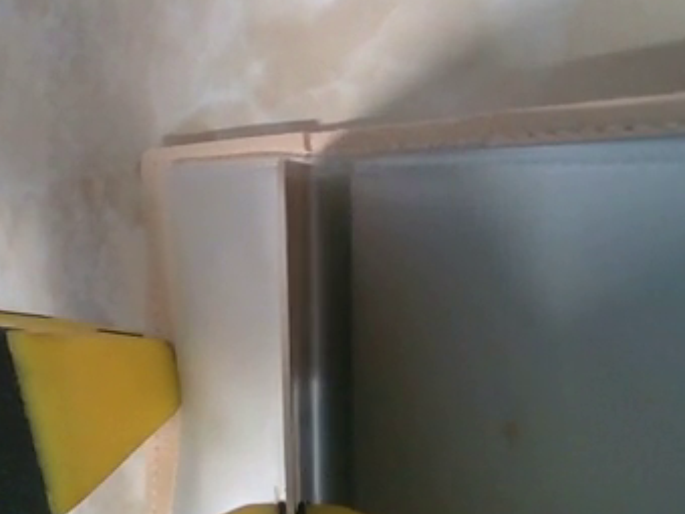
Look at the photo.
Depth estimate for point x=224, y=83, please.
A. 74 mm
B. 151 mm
B. 151 mm
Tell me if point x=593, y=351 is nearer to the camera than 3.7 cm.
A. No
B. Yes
A. No
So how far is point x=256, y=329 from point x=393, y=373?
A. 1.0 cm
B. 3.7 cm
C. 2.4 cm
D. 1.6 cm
B. 3.7 cm
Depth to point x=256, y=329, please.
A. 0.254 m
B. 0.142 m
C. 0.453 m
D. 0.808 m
B. 0.142 m
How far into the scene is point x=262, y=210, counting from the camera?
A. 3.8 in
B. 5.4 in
B. 5.4 in
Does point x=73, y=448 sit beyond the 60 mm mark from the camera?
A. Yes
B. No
A. Yes
